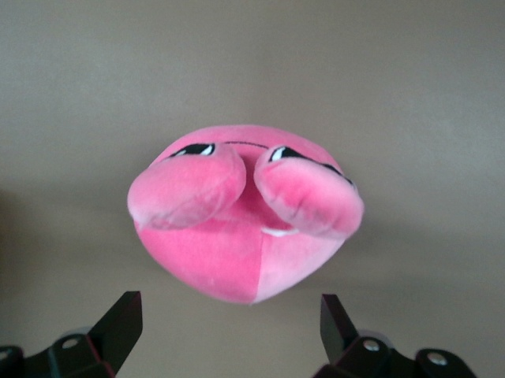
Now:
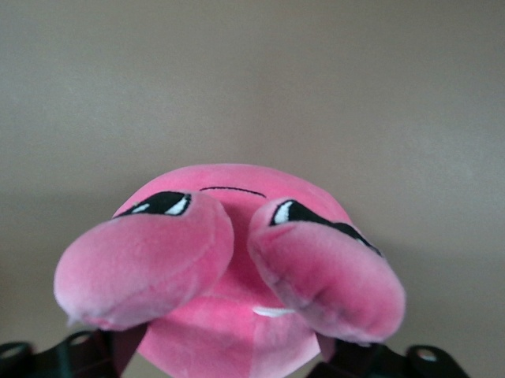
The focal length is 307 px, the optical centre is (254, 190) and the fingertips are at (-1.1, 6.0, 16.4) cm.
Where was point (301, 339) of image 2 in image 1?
[297, 253]
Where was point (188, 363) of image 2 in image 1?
[214, 273]
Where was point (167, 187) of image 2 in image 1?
[190, 142]
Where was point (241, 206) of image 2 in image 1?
[251, 156]
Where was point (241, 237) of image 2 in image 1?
[250, 174]
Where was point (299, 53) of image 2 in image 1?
[297, 26]
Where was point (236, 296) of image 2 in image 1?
[248, 219]
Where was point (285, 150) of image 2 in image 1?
[286, 113]
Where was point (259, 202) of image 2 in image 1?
[264, 152]
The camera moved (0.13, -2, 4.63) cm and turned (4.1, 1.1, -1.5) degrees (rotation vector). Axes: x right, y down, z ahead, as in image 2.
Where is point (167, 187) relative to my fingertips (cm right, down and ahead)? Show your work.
In image 1: (190, 142)
Lens distortion: small
Corrected for the turn = (190, 142) rotated by (-4.1, -1.1, 1.5) degrees = (185, 162)
Parallax in y = 162 - 187 = -25 px
Pixels from centre = 162 - 190 = -28 px
Depth = (focal length · move down - pixels from centre · move ahead) / parallax = (307 · (-2) - (-28) · 4.63) / (-25) = (-614 - (-129.64)) / (-25) = -484.36 / (-25) = 19.4 cm
Right of the camera = (x - centre x) · depth / focal length = (167 - 254) · 19.4 / 307 = -5.5 cm
Down from the camera = (y - centre y) · depth / focal length = (187 - 190) · 19.4 / 307 = -0.2 cm
From the fingertips = (right, down, depth) - fingertips = (-5.5, -0.2, 19.4) - (-1.1, 6.0, 16.4) = (-4.4, -6.2, 3.0) cm
Between the fingers? no
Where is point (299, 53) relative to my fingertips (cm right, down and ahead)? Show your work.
In image 1: (297, 26)
Lens distortion: small
Corrected for the turn = (297, 26) rotated by (-4.1, -1.1, 1.5) degrees = (293, 55)
Parallax in x = 293 - 299 = -6 px, too small to triangulate
Depth by eye ≈ 27.4 cm
Right of the camera ≈ 4.1 cm
Down from the camera ≈ -12.4 cm
From the fingertips = (right, down, depth) - fingertips = (4.1, -12.4, 27.4) - (-1.1, 6.0, 16.4) = (5.2, -18.4, 11.0) cm
Between the fingers? no
